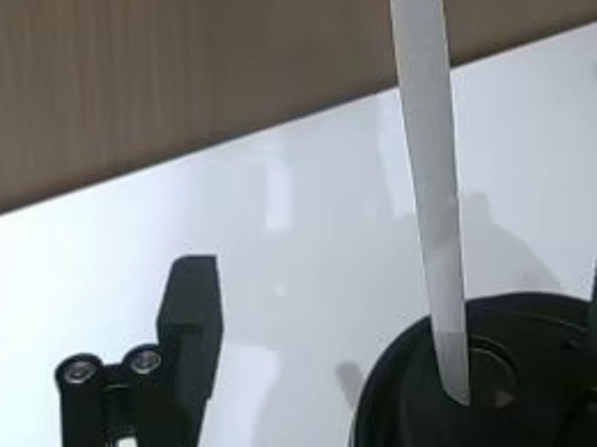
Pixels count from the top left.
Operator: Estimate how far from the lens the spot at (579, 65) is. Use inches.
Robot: approximately 19.2 in
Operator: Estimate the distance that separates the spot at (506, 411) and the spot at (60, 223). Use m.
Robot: approximately 0.230 m
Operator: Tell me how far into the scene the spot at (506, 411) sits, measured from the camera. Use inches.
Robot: approximately 8.1 in
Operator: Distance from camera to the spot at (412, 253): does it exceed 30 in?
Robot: nope
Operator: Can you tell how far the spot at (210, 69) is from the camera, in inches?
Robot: approximately 15.6 in
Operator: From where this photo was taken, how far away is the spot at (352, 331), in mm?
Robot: approximately 352 mm
